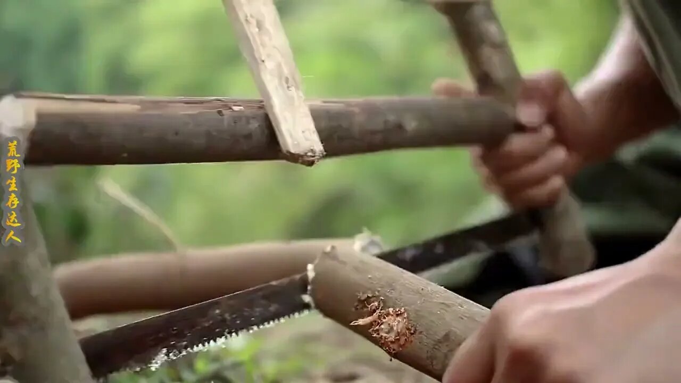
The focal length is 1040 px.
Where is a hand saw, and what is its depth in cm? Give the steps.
Location: (274, 302)
Edges: (86, 357), (532, 224)
Size in pixels = sqrt((532 - 86)^2 + (357 - 224)^2) = 465 px
Real size: about 32.8 cm
Distance = focal length * real size / size in pixels = 1040 * 32.8 / 465 = 73.4 cm
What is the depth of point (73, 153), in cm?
61.9
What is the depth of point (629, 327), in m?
0.496
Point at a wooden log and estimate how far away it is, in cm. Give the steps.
Location: (245, 127)
Edges: (34, 131), (511, 121)
Size in pixels = sqrt((511 - 34)^2 + (131 - 121)^2) = 477 px
Real size: about 31.1 cm
Distance = focal length * real size / size in pixels = 1040 * 31.1 / 477 = 67.8 cm
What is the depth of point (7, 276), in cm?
61.0
